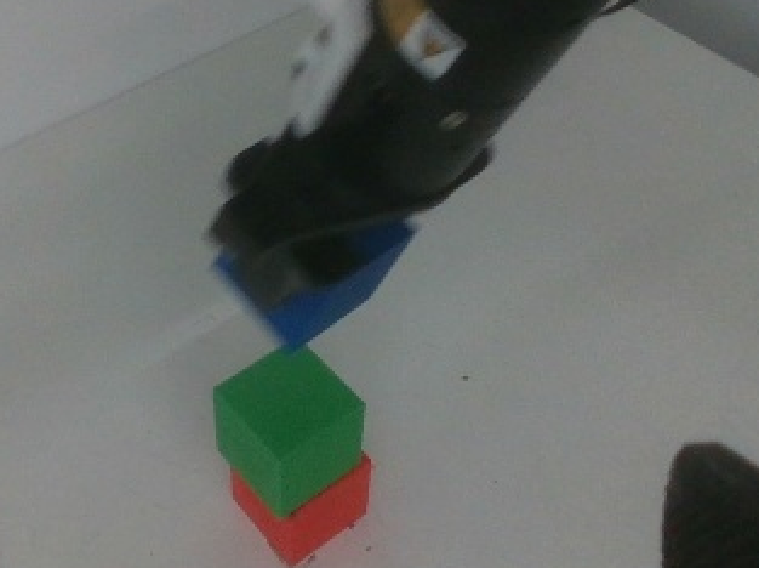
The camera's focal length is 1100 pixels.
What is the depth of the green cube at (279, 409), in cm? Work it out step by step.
Actual span ≈ 6.9 cm
Opposite edges: (249, 366), (331, 483)
Span in pixels = √((331 − 249)² + (483 − 366)²) = 143 px
Depth = focal length × actual span / span in pixels = 1100 × 6.9 / 143 = 53.1 cm
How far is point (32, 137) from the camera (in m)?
0.786
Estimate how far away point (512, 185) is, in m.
0.746
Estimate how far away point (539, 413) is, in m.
0.617
